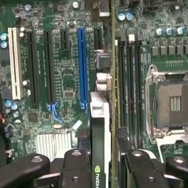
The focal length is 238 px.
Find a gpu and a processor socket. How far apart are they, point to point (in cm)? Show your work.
Gpu: at (99, 154), depth ≈ 13.8 cm
Processor socket: at (175, 103), depth ≈ 30.3 cm
Difference across the image ≈ 10.6 cm
Depth difference = 30.3 − 13.8 = 16.5 cm
Straight-line distance = √(difference across the image² + depth difference²) = √(10.6² + 16.5²) = 19.6 cm
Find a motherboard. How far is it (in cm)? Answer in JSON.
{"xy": [65, 79], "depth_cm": 29.8}
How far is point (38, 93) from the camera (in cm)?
29.6
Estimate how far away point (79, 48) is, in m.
0.290
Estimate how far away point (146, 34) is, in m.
0.297
